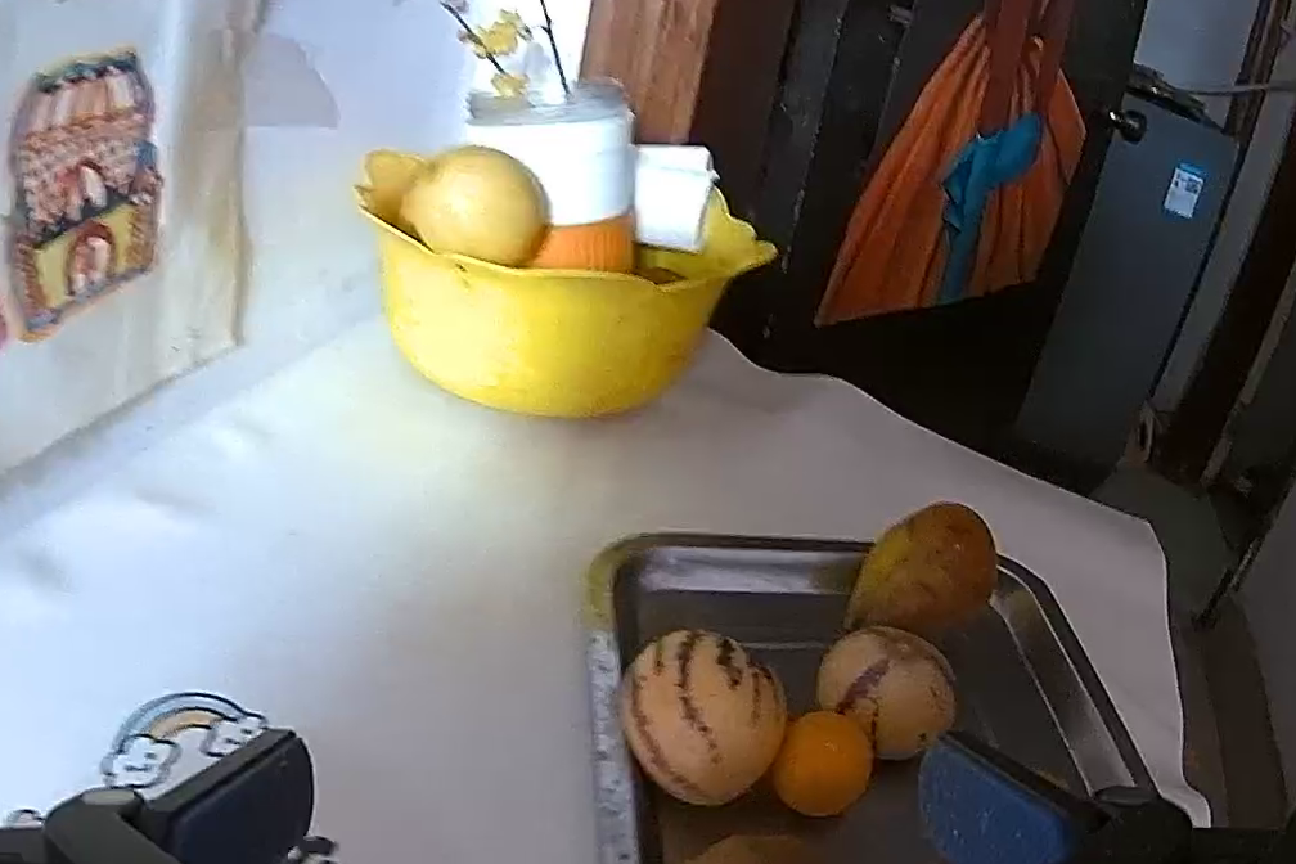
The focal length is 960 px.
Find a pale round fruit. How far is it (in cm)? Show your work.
Position in the image: (703, 710)
Opposite edges: (635, 659), (764, 772)
Size in the image = √((764 - 635)² + (772 - 659)²) = 171 px
Physical size ≈ 5.3 cm
Depth = focal length · physical size / size in the image = 960 · 5.3 / 171 = 29.8 cm
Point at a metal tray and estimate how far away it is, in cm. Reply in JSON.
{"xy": [1031, 693], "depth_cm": 36.1}
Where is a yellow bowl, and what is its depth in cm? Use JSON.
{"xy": [517, 338], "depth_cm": 43.0}
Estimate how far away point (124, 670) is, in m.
0.299
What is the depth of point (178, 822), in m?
0.097
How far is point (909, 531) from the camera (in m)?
0.365
